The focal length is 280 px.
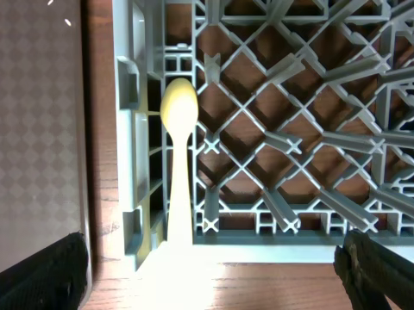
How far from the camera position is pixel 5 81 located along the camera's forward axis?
0.880 feet

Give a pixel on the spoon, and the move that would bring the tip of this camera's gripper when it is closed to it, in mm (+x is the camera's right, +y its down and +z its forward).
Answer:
[178,163], offset (-26, -26, 158)

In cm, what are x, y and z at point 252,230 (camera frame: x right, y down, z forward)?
(4.6, 7.5, 27.7)

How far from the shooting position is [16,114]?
0.894 feet

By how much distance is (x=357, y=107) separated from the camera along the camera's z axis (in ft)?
0.816

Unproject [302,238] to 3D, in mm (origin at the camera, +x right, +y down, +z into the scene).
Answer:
(90, 79, 264)

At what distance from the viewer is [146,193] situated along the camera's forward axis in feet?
0.686

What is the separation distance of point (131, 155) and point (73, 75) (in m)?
0.140

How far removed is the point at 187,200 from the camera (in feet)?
0.834

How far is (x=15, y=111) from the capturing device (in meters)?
0.272

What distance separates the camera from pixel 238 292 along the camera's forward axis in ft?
0.970

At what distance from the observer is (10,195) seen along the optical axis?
284 millimetres

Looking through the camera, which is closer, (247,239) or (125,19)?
(125,19)

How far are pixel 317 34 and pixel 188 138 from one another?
14.4 cm

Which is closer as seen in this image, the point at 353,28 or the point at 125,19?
the point at 125,19

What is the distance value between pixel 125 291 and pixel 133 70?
23.5 cm

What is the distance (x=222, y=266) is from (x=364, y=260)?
0.738 feet

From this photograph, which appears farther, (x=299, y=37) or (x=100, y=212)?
(x=100, y=212)
